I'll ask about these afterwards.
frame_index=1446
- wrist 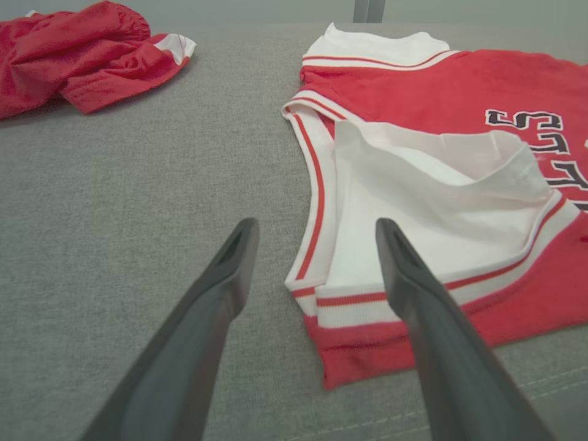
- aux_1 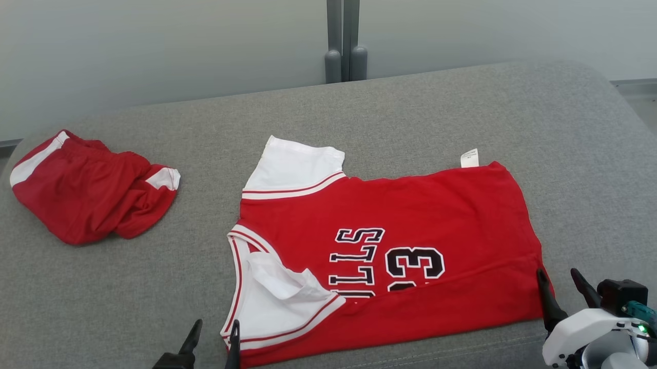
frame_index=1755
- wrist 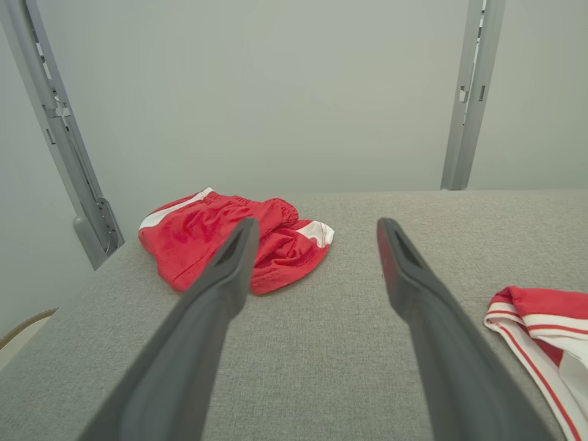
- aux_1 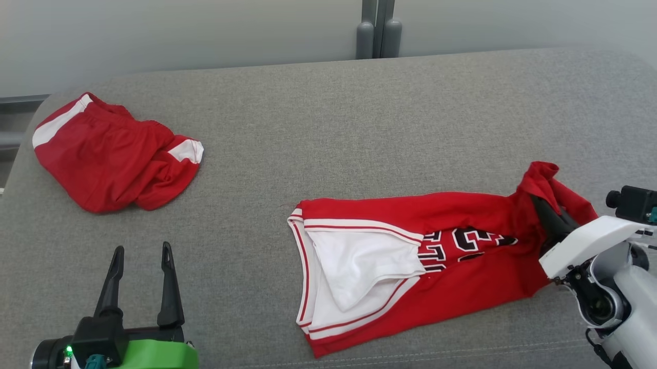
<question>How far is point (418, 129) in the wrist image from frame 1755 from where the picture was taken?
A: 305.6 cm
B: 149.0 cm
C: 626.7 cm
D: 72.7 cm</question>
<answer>D</answer>
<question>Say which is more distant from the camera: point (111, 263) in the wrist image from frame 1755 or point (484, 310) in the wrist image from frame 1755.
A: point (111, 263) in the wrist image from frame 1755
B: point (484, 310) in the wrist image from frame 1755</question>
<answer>A</answer>
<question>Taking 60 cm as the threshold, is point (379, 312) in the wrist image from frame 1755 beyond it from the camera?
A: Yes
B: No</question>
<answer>B</answer>
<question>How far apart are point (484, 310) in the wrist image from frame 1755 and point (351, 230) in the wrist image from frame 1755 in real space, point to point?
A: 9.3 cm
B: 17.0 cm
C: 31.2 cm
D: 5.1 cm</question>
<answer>B</answer>
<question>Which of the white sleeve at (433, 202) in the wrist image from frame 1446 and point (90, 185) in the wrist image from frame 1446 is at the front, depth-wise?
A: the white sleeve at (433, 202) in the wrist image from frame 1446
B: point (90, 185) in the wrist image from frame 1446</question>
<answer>A</answer>
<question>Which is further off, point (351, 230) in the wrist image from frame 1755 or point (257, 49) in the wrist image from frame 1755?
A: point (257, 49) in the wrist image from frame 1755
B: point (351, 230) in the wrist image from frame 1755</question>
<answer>A</answer>
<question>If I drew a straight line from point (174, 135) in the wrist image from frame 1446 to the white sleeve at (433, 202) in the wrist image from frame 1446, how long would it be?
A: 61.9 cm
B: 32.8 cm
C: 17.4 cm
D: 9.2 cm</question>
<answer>C</answer>
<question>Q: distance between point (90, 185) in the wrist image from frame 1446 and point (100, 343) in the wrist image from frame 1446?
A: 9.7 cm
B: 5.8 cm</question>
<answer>A</answer>
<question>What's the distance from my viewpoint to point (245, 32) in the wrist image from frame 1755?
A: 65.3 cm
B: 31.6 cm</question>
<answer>A</answer>
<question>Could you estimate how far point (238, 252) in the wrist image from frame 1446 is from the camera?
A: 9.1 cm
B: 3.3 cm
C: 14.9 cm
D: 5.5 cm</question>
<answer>A</answer>
